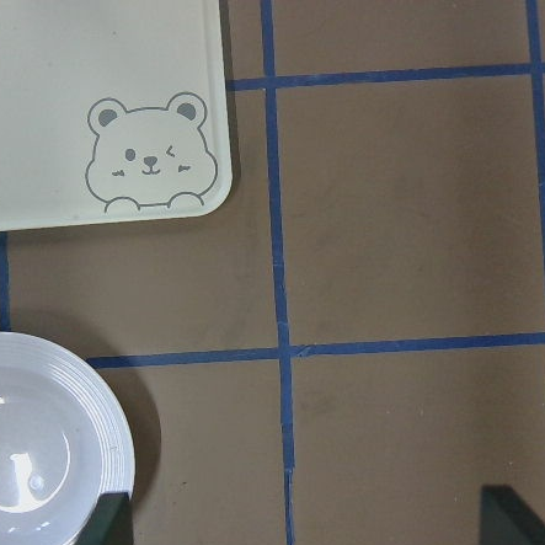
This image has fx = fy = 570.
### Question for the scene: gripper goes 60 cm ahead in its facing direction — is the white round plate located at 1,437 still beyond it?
No.

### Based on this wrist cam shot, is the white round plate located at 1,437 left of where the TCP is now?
Yes.

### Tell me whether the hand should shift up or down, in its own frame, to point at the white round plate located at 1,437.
Down.

